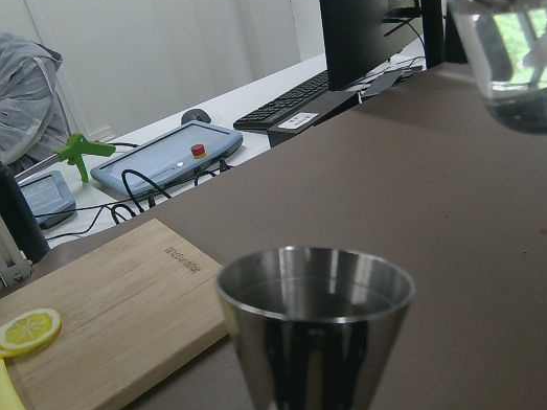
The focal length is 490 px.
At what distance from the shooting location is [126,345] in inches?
17.37

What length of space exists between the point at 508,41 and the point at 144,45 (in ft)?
8.76

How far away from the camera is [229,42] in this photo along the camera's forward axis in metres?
2.51

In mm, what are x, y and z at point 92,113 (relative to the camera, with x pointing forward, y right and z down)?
(2513, -944, -478)

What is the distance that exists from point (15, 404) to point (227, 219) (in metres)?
0.31

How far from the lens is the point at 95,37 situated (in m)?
2.41

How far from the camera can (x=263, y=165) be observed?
0.75 meters

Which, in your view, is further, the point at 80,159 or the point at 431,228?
the point at 80,159

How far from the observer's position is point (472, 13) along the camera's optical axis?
138mm

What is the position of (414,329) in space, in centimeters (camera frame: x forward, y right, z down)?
(41.2, 11.8, 10.5)

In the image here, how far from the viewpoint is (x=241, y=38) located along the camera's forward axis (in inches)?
100.02

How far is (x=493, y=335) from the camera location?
39.1cm

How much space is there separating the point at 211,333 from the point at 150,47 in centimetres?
243.4

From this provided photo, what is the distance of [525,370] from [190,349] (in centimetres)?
26.5

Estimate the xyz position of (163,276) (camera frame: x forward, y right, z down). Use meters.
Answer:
(0.520, -0.117, 0.076)

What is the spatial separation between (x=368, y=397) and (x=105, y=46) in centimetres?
264.0

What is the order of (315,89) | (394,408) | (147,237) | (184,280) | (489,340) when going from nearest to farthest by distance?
(394,408) → (489,340) → (184,280) → (147,237) → (315,89)

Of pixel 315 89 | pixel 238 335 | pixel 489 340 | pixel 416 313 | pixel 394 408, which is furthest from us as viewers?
pixel 315 89

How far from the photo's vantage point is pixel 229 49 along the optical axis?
253.2 cm

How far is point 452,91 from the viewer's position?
2.829 feet

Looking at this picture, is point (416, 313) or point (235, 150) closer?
point (416, 313)

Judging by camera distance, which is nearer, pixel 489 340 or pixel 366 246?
pixel 489 340

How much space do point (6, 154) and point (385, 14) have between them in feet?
2.96
